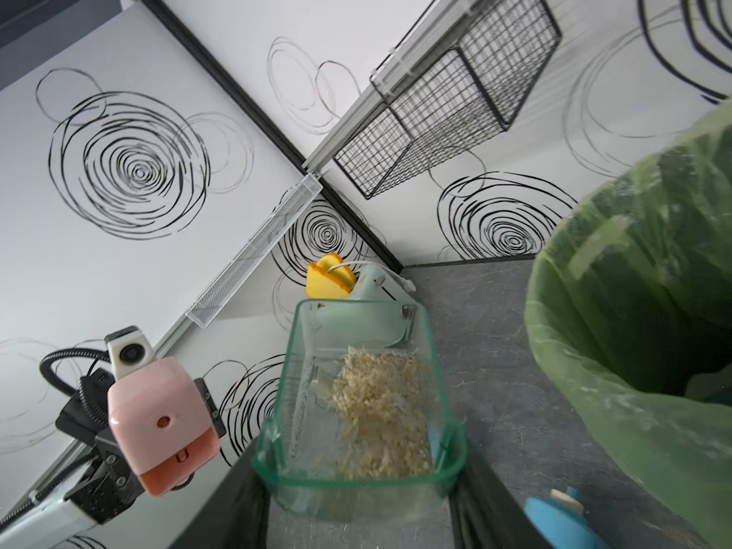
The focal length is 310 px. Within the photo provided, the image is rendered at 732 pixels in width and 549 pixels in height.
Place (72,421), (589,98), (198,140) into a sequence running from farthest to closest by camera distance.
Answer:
(198,140) → (589,98) → (72,421)

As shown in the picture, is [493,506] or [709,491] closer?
[493,506]

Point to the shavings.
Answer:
(381, 414)

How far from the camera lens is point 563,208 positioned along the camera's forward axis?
1.755 ft

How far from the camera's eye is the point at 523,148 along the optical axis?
497 mm

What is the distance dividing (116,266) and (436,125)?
74.2 centimetres

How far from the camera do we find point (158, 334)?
722 mm

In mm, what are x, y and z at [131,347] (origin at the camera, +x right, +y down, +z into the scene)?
(-241, 70, 309)

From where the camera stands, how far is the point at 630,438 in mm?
141

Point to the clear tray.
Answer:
[294,376]

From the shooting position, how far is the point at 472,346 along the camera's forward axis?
1.877 ft

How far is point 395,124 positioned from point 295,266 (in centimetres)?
48.1

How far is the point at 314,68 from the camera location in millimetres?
614

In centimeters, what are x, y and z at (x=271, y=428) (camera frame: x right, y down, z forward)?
(-2.6, 3.9, 8.3)

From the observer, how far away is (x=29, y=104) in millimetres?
628

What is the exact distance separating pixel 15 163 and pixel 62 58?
0.24 metres

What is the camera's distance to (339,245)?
0.96m

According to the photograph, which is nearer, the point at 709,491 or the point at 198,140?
the point at 709,491

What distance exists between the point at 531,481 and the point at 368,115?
0.59 meters
